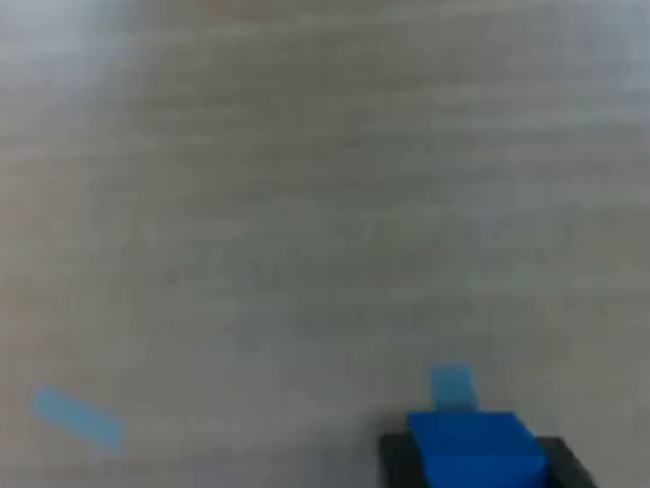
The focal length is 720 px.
The distance between the lens and the spot at pixel (558, 463) is 14.4 centimeters.
In camera coordinates, the spot at pixel (114, 66) has a depth of 16.4 centimeters.
By my estimate, the spot at pixel (27, 241) is 17.2 centimeters from the camera.
